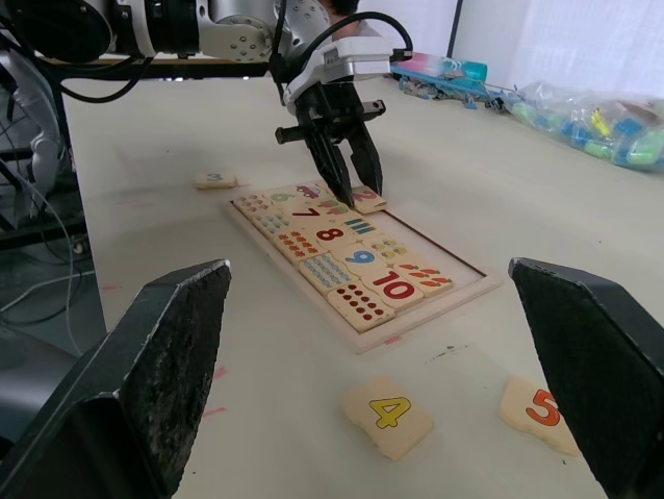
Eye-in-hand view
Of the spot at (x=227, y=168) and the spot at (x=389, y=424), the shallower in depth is the spot at (x=389, y=424).
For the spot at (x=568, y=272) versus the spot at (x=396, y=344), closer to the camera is the spot at (x=568, y=272).
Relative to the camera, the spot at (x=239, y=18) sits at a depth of 34 cm.
